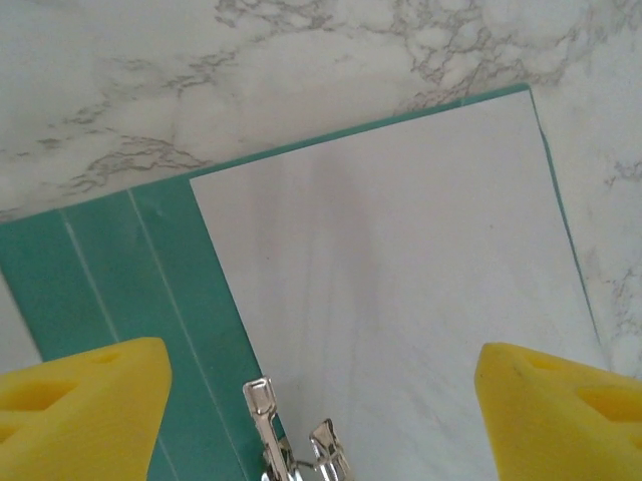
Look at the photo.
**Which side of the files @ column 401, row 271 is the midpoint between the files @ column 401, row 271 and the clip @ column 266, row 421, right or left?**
left

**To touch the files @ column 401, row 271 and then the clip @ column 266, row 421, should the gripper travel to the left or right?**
left

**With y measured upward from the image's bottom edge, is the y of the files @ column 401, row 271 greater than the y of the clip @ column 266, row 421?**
yes

